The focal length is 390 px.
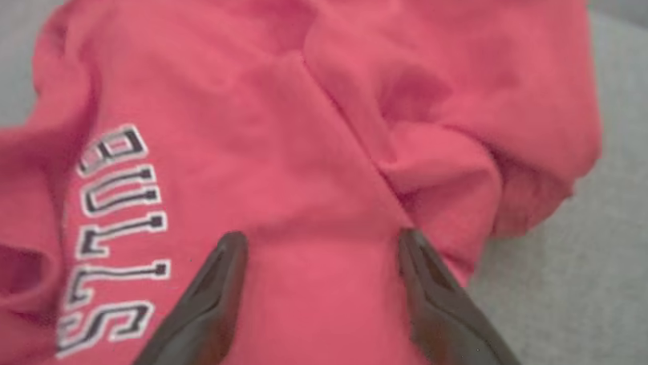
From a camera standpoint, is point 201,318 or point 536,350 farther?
point 536,350

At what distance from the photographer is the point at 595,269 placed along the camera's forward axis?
0.122 m

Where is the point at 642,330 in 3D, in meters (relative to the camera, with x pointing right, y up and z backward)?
(0.096, -0.044, -0.112)

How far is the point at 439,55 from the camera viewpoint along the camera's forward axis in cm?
13.0

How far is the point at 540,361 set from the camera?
0.107 meters

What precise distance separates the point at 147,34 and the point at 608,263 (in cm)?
17.4

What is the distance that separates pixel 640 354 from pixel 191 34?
0.179m

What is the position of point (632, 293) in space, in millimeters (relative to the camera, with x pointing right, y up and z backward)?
(96, -34, -118)

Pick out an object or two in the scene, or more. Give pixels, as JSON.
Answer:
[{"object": "garment", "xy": [289, 103]}]

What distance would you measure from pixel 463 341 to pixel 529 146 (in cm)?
5.4

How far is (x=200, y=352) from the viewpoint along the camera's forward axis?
7.1 cm

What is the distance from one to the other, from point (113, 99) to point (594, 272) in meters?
0.166

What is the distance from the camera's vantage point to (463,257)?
0.334 feet

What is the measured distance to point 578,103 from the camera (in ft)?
0.331

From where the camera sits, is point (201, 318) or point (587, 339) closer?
point (201, 318)

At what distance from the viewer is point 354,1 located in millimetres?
142

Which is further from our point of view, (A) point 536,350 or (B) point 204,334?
(A) point 536,350

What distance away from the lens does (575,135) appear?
0.323 ft
